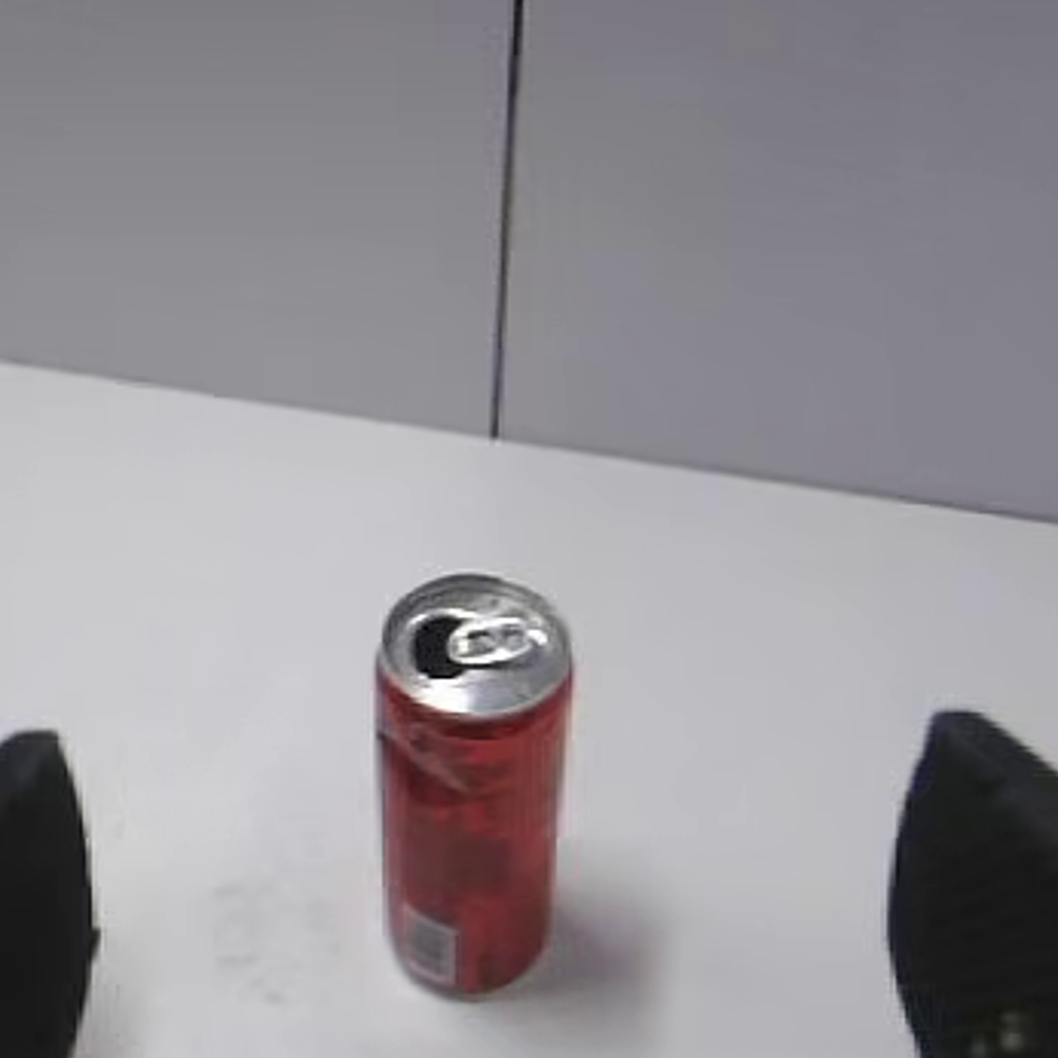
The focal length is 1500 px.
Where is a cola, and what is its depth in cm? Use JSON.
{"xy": [472, 827], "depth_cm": 41.6}
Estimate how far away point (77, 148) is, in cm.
63.0
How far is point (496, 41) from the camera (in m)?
0.562
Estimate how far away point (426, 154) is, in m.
0.600
